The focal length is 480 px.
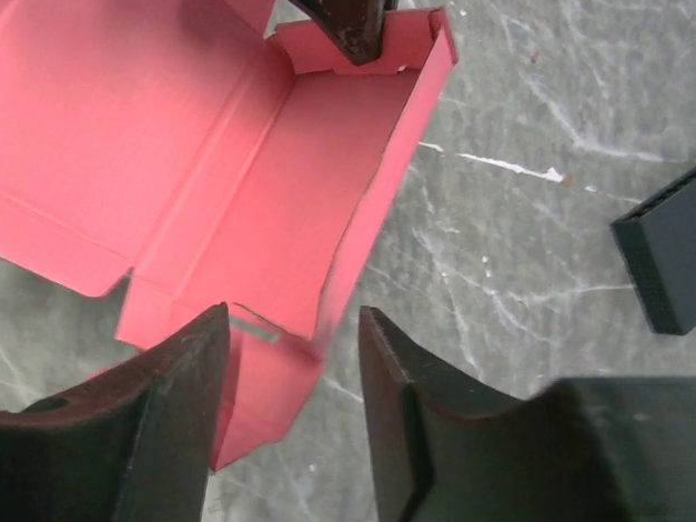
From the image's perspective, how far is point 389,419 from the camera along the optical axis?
0.096 meters

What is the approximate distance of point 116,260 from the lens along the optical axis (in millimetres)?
176

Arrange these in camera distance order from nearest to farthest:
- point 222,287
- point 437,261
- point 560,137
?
point 222,287, point 437,261, point 560,137

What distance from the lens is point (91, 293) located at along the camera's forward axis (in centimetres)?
16.7

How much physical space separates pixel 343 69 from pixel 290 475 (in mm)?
224

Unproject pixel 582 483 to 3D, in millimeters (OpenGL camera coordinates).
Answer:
(17, -16, -36)

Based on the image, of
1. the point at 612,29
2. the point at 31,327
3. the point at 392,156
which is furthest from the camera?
the point at 612,29

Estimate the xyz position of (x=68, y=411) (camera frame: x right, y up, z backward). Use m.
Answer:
(-0.041, -0.022, -0.067)

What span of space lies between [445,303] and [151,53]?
0.763ft

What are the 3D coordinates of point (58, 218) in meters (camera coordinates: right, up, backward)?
(-0.102, 0.015, -0.161)

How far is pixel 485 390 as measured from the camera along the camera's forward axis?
0.273 ft

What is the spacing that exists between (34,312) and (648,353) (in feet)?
1.458

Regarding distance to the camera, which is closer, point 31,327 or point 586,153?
point 31,327

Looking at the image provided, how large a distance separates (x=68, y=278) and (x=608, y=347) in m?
0.385

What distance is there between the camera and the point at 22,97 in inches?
5.98

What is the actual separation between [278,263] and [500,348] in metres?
0.223

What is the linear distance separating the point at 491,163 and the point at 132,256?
0.259 meters

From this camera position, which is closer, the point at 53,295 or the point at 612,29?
the point at 53,295

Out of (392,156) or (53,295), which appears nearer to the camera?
(392,156)

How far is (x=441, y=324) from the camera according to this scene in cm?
32.8

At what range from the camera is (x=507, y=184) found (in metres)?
0.355

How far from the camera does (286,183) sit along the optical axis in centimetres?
19.6

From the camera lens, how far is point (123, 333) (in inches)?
6.79
